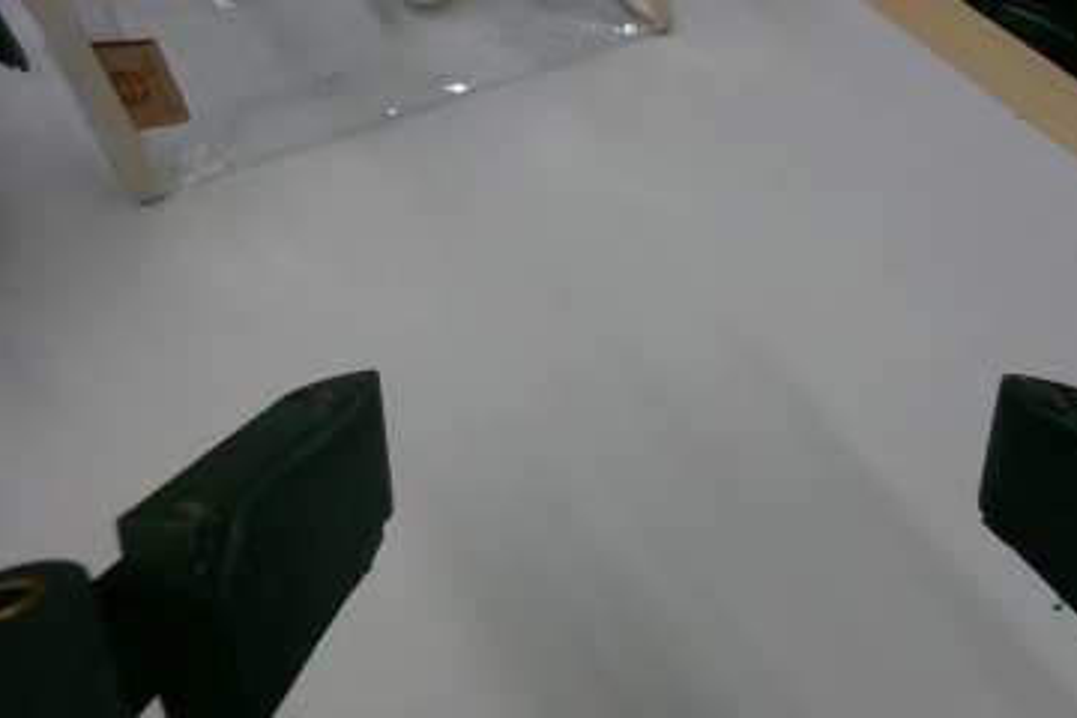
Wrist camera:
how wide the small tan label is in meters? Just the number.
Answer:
0.019
